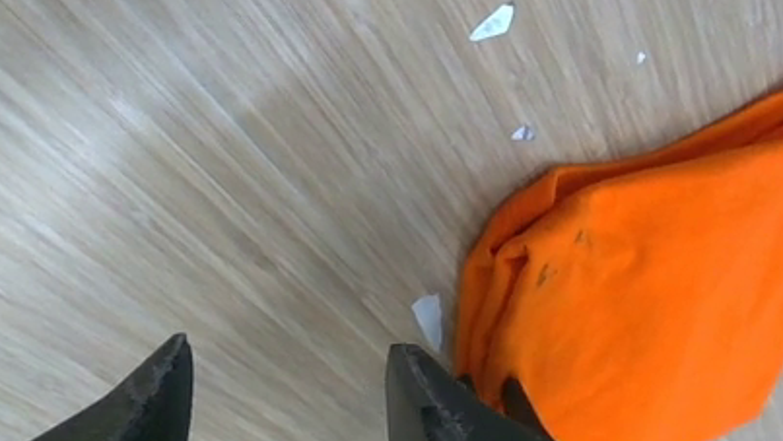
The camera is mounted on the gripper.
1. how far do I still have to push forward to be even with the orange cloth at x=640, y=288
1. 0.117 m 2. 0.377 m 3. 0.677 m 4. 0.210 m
1
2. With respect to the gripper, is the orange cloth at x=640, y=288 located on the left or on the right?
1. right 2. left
1
